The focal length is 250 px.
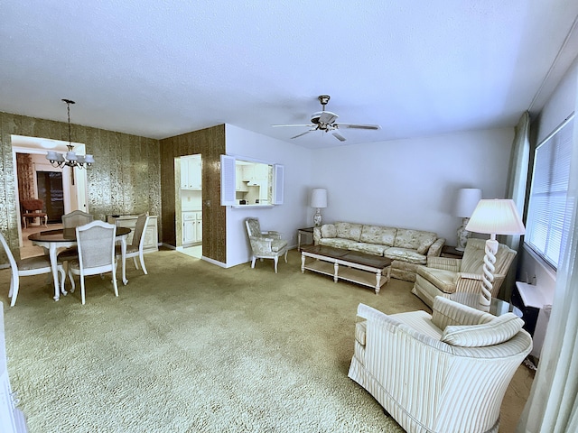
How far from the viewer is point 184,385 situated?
5.85 feet

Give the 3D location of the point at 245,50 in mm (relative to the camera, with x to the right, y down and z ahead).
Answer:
(-362, -1378, 2057)

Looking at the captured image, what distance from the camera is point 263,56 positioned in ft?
7.03

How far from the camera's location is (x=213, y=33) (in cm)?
186

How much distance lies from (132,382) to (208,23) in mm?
2624

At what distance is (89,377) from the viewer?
1.84 metres

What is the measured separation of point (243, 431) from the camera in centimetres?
145

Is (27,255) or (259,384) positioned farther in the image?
(27,255)

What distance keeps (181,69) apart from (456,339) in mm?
3009

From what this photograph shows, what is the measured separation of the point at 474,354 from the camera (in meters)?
1.19

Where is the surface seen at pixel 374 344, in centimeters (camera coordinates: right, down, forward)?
(55, 83, 162)

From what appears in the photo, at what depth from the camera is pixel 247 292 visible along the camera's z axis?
11.3 ft

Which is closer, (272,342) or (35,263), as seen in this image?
(272,342)

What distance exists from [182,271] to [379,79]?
401 cm

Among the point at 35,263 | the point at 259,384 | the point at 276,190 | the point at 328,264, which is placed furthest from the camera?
the point at 276,190

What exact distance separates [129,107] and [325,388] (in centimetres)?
418

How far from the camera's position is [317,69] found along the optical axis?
2.34m

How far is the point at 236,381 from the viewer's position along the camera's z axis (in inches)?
72.4

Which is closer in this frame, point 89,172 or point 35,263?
point 35,263

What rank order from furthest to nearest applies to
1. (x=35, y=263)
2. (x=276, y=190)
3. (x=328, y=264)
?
(x=276, y=190), (x=328, y=264), (x=35, y=263)

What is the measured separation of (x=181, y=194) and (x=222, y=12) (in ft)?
15.6

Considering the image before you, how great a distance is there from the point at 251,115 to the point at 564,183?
367cm

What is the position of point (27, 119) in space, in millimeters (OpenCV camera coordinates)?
(-4349, -1615, 4137)
